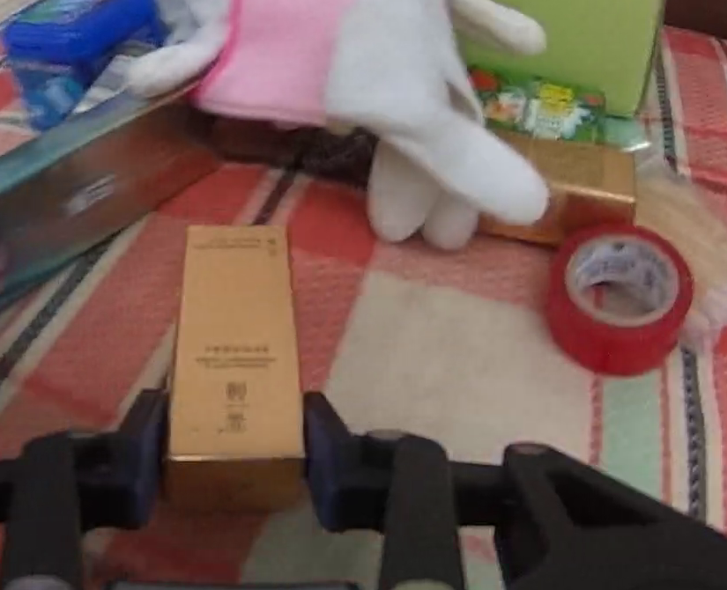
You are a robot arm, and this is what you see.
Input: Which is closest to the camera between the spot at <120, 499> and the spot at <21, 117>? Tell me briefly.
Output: The spot at <120, 499>, by the look of it.
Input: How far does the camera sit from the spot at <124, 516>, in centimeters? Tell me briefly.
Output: Looks like 9.0 centimeters.
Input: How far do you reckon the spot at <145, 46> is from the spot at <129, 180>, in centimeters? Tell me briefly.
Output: About 7.8 centimeters, straight-line.
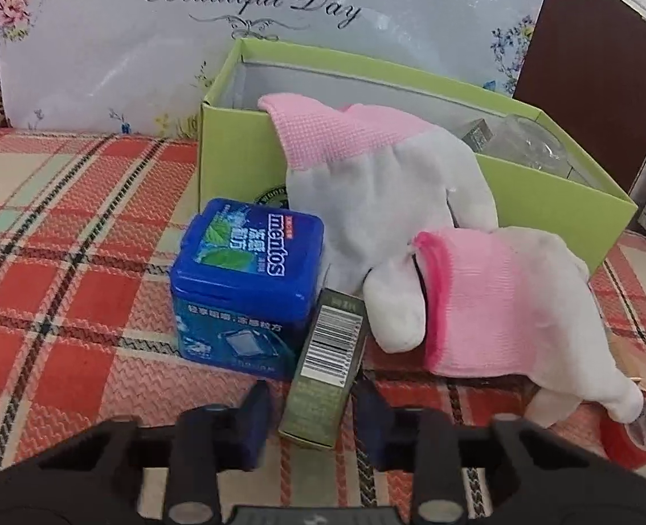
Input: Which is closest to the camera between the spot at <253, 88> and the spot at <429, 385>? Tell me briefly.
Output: The spot at <429, 385>, by the look of it.
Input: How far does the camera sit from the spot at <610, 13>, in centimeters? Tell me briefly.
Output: Looks like 28.1 centimeters.
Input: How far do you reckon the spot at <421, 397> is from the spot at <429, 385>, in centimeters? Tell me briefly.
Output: About 0.9 centimeters, straight-line.
